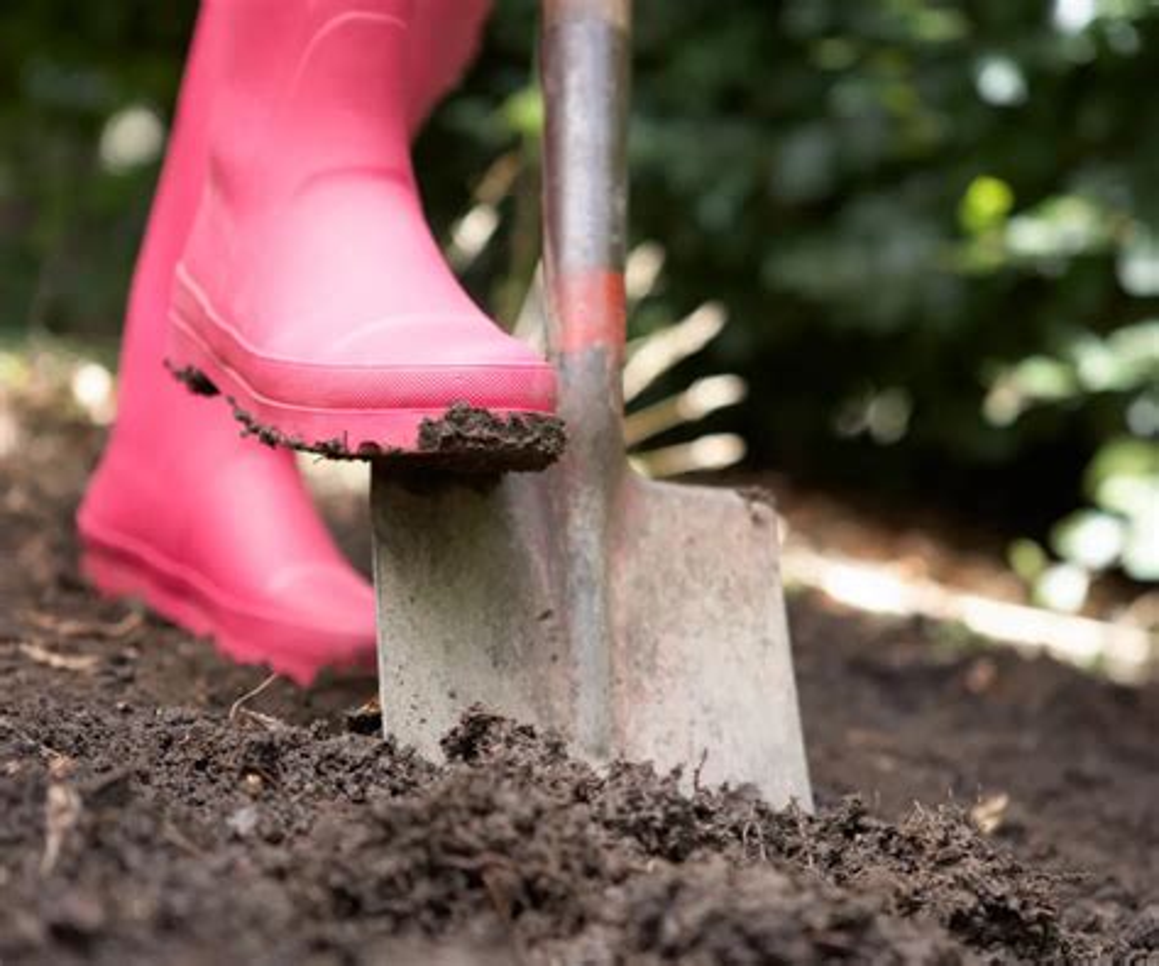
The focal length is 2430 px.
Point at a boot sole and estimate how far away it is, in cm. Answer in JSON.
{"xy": [367, 429], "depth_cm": 104.9}
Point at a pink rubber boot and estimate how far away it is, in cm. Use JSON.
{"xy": [206, 475], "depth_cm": 132.3}
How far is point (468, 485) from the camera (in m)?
1.14
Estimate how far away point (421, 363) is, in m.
1.04
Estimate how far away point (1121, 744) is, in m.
1.59
